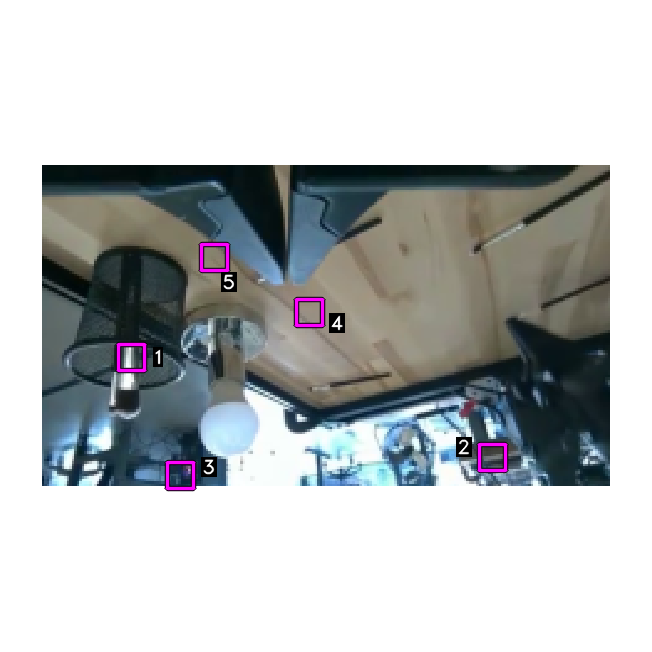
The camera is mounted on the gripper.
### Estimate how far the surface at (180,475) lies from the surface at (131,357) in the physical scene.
3411 mm

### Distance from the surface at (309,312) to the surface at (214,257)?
136 mm

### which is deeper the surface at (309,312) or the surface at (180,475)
the surface at (180,475)

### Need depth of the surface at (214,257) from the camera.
337 mm

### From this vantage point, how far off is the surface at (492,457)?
1491 mm

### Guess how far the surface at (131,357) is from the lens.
304 mm

